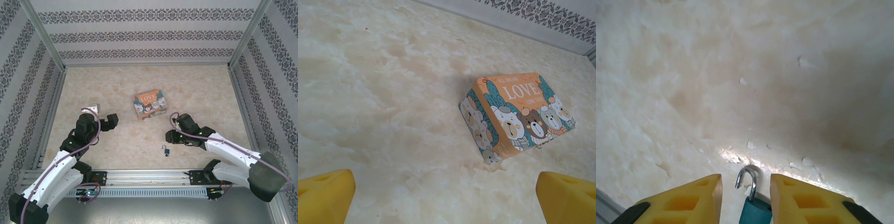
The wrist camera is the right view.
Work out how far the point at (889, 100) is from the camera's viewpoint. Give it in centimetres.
11.2
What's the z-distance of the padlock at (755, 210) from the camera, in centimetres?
14.6
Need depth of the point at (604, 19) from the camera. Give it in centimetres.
24.7
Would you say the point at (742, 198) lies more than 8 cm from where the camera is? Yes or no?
yes
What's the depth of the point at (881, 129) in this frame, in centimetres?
11.5
